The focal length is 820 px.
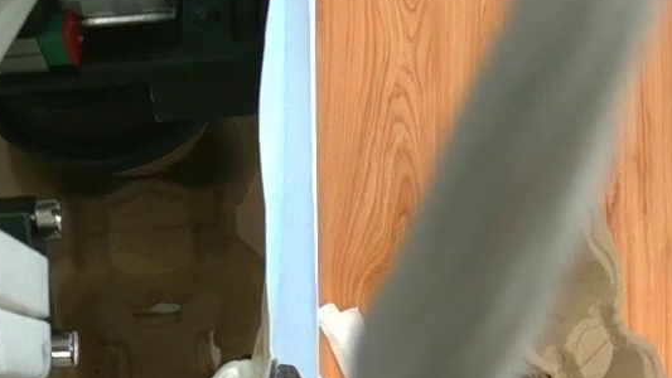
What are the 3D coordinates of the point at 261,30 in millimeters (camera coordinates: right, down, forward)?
(-13, -25, 136)

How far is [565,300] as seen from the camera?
515 millimetres

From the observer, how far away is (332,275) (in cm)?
45.7

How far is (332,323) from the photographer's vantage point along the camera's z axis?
1.460 feet

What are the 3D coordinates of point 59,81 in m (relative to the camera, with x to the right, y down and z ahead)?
(-0.046, -0.018, 0.135)

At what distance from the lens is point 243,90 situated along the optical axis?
0.463ft

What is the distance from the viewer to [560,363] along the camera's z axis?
0.47m

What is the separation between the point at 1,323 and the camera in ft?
0.25

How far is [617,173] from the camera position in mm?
622

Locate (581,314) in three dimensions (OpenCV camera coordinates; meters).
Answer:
(0.146, 0.076, 0.497)

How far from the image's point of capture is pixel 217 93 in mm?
142

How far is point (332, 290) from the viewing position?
17.90 inches

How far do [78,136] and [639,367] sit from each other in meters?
0.41

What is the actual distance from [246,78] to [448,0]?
0.42m
